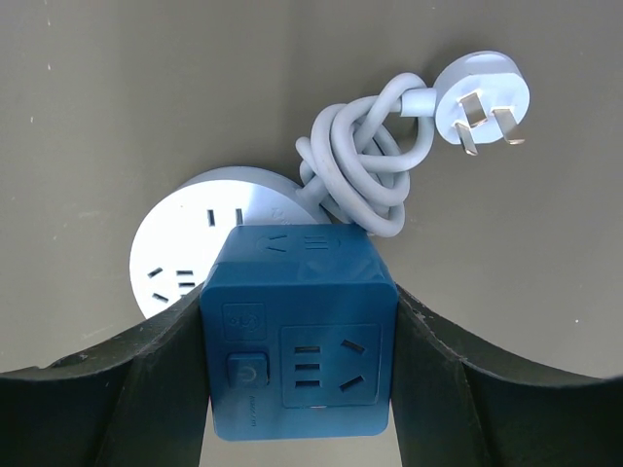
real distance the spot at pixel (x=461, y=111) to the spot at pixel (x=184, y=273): 0.14m
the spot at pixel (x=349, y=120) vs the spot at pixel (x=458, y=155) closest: The spot at pixel (x=349, y=120)
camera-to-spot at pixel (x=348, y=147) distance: 0.15m
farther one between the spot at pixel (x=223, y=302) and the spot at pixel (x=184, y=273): The spot at pixel (x=184, y=273)
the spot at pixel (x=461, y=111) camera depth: 0.15m
